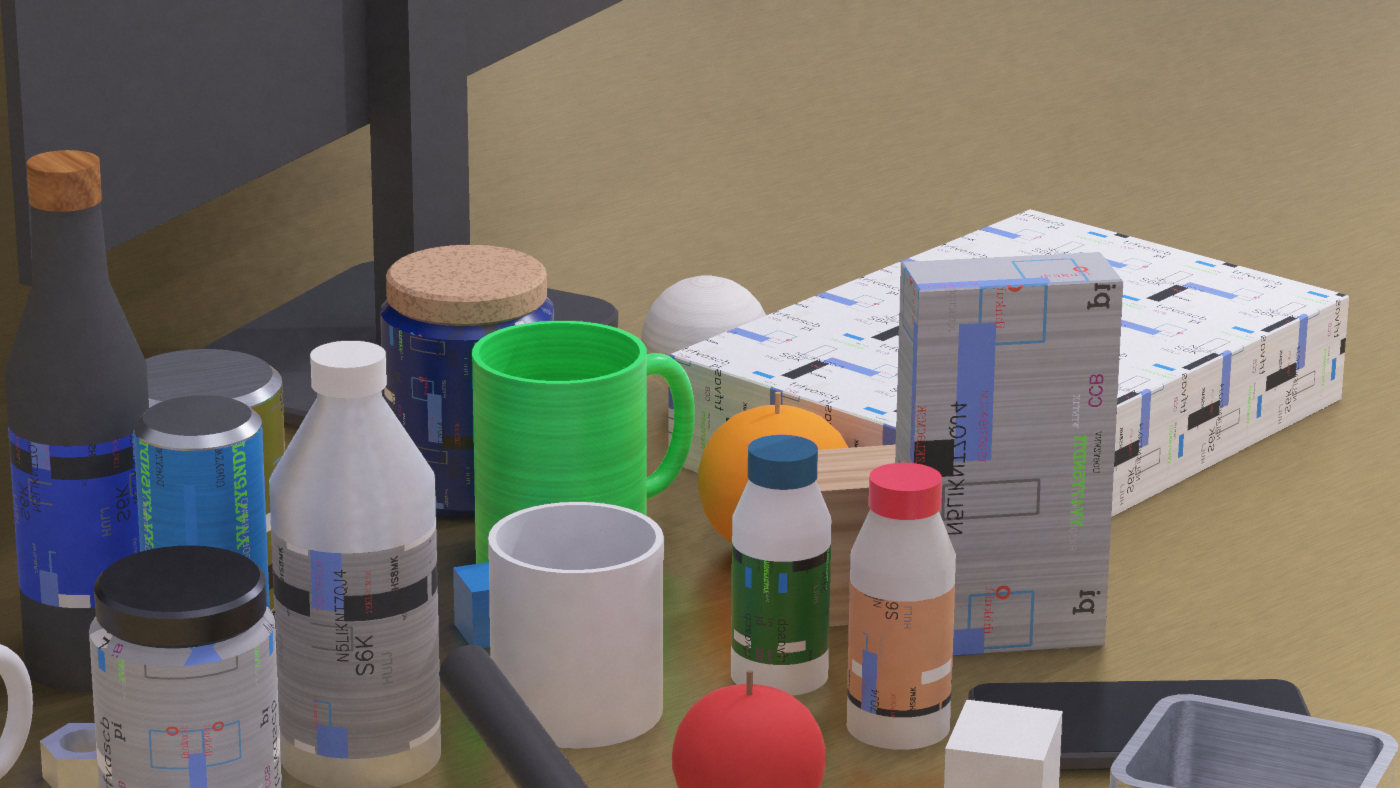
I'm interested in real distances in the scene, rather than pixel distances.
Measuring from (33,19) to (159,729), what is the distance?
1.282ft

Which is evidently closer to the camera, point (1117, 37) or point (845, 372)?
point (845, 372)

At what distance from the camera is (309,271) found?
2.082m

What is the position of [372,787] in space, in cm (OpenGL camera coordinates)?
(-13.4, -16.1, -150.2)

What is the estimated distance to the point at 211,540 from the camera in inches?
59.76

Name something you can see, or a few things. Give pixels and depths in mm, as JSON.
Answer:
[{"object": "jar", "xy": [185, 672], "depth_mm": 1368}]

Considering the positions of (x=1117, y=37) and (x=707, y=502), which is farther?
(x=1117, y=37)

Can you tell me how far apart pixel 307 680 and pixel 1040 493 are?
0.335 meters

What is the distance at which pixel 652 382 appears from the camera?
1.926m

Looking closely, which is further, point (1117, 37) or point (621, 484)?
point (1117, 37)

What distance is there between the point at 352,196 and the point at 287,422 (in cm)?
36.6

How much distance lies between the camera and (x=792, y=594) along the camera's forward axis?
1.567 m

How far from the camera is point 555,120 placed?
2348mm

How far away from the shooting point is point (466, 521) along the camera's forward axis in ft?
5.764

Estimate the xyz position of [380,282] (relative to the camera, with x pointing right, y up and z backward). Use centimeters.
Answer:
(-16.7, 5.8, -191.2)

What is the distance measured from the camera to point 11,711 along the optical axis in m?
1.470

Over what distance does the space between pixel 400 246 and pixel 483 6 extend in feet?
0.500

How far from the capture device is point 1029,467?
5.229 feet
